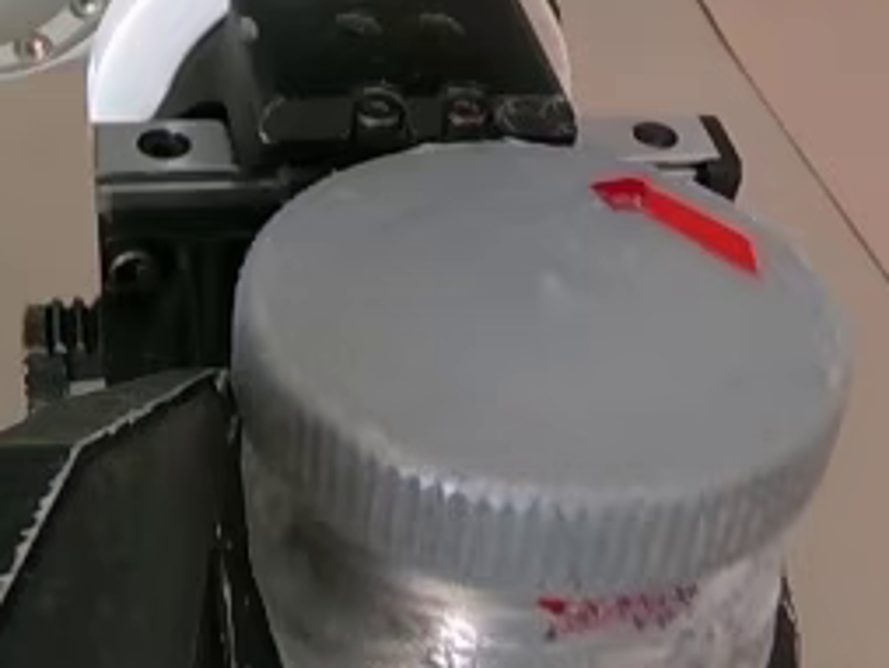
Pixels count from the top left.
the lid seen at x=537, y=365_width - 1.8 inches
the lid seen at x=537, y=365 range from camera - 4.0 inches
